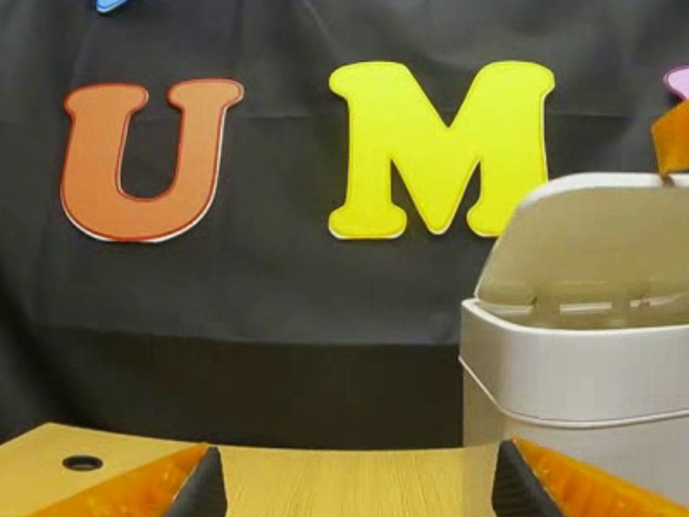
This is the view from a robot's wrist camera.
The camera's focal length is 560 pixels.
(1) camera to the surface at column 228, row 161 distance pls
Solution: 76.6 cm
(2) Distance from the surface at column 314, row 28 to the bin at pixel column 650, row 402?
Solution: 77.5 cm
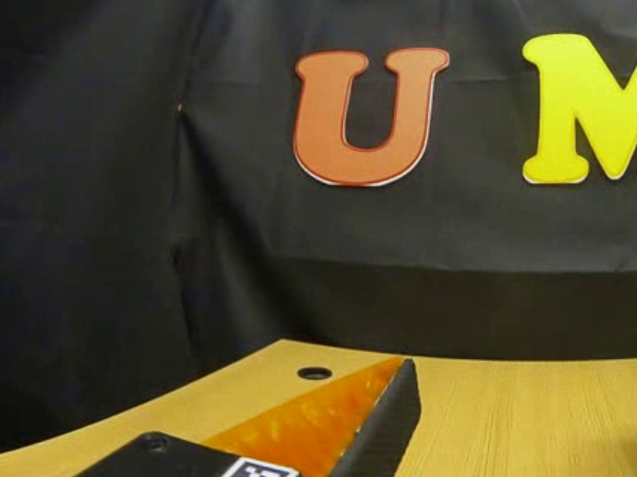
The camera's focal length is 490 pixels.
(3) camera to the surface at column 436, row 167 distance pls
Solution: 76.1 cm
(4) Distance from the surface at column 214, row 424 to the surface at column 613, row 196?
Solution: 69.3 cm
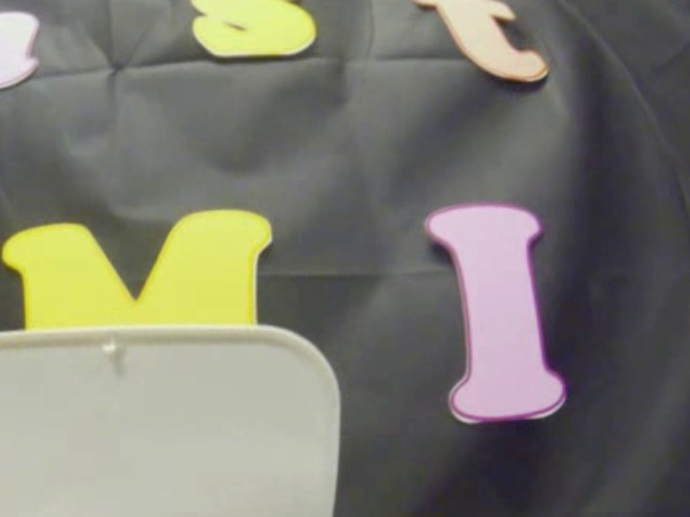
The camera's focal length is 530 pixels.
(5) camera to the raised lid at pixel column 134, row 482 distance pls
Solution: 18.4 cm
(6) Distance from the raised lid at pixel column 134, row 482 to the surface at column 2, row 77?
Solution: 77.3 cm
